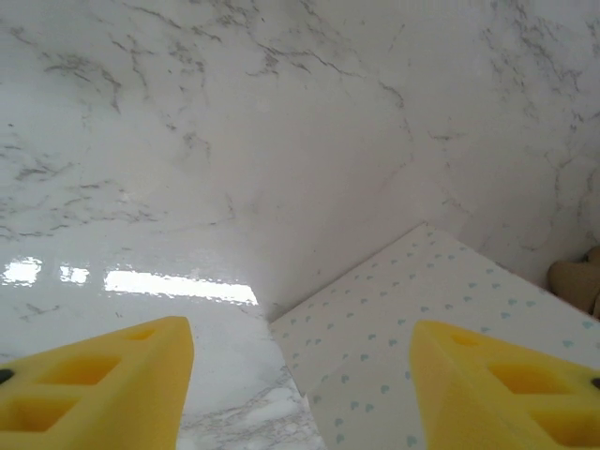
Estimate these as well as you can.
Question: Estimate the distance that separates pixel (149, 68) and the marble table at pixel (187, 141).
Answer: approximately 0.030m

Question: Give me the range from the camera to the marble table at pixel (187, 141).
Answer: approximately 0.154m

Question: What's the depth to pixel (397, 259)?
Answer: approximately 0.206m

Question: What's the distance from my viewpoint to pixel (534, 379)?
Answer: approximately 0.068m

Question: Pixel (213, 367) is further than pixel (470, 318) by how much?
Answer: approximately 0.046m

